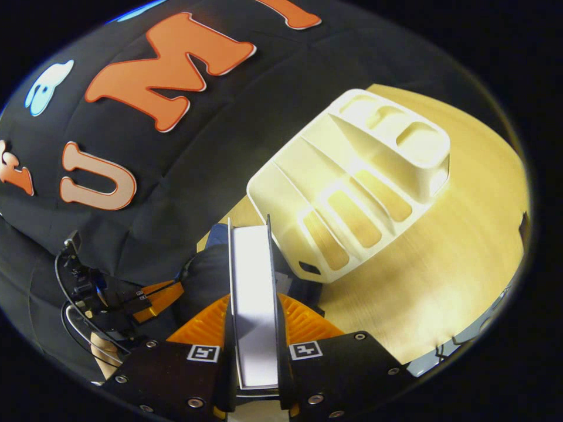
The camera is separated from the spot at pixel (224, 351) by 2.4 inches.
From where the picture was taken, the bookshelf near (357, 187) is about 17.1 inches away.
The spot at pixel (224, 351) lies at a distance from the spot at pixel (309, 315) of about 2.2 inches.
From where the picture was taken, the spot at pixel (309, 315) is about 3.9 inches away.
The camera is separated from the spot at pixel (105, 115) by 9.6 inches.
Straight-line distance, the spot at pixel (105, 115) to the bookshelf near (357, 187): 25.9 inches.
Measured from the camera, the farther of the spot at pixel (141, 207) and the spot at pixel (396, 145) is the spot at pixel (141, 207).
